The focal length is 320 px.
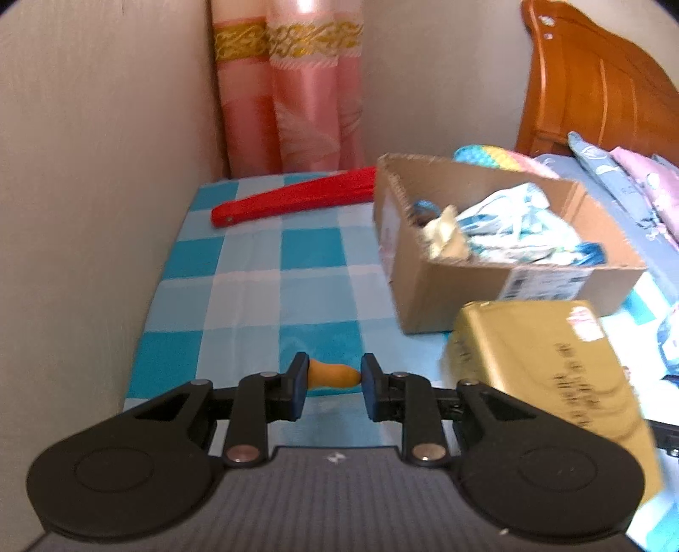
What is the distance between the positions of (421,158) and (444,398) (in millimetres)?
217

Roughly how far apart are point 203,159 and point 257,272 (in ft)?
0.771

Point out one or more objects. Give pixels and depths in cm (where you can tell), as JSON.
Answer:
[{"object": "red folded fan", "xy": [297, 198], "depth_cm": 31.1}, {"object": "blue checked cloth", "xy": [255, 293], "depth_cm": 23.4}, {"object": "cardboard box", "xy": [429, 293], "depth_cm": 17.3}, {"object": "small orange gourd-shaped soft toy", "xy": [333, 374]}]

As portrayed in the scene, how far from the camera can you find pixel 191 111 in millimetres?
315

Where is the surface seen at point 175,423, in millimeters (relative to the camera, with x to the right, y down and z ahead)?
(-40, 34, 66)

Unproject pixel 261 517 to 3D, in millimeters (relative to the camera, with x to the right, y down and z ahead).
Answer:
(-13, 39, 42)

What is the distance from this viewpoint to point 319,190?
318 mm

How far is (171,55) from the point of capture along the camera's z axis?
0.232 metres

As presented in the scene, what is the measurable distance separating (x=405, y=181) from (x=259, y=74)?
0.308 meters

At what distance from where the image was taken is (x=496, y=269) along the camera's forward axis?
16.1cm

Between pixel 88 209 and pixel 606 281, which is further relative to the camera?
pixel 606 281

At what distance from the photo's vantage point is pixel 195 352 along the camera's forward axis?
0.195m

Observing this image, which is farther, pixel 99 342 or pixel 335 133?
pixel 335 133

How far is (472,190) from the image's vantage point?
26.6cm

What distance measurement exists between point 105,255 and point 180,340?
7.9cm

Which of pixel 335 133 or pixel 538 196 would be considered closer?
pixel 538 196

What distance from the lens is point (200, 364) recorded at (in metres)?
0.188

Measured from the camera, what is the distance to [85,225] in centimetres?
14.1
